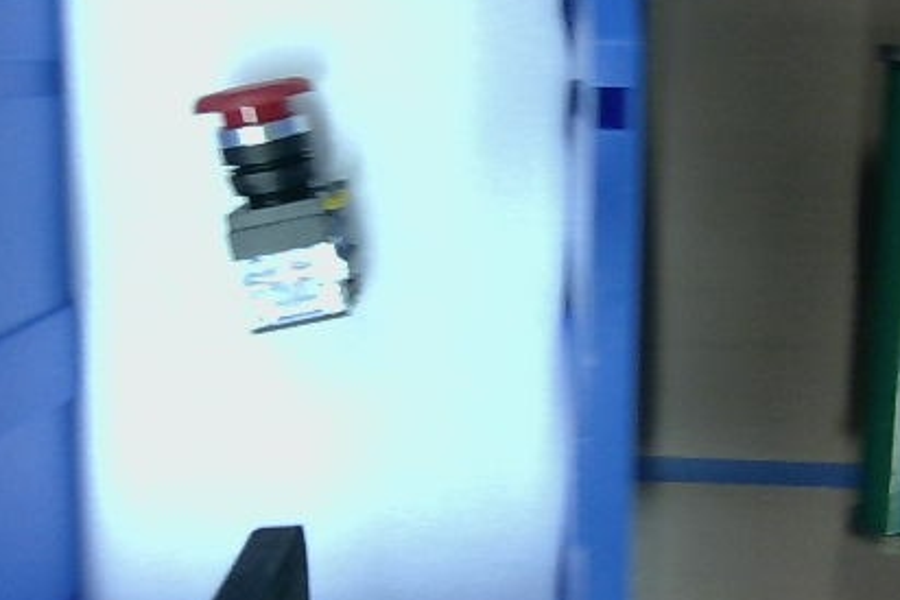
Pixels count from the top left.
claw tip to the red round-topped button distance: 21.1cm
